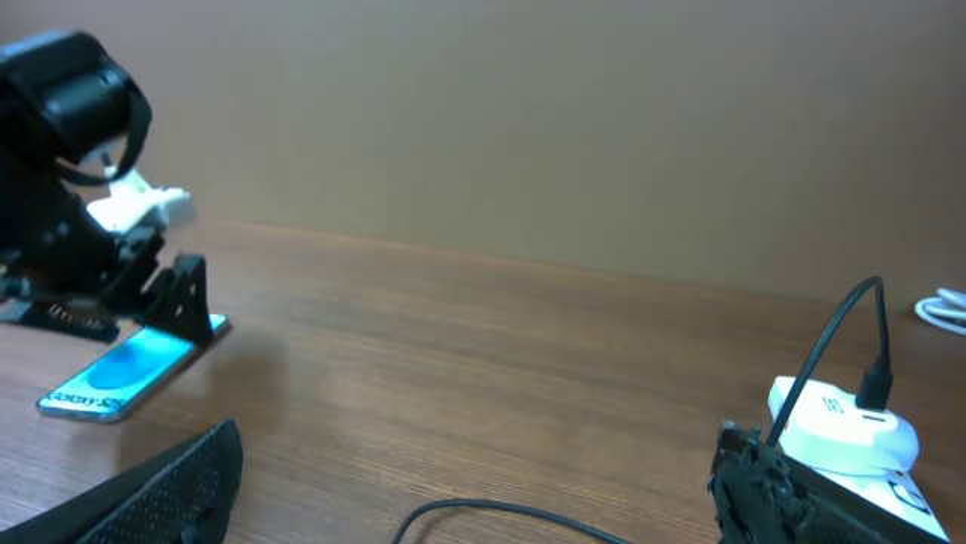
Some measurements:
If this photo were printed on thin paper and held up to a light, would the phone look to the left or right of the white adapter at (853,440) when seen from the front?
left

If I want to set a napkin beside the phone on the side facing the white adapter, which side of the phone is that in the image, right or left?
right

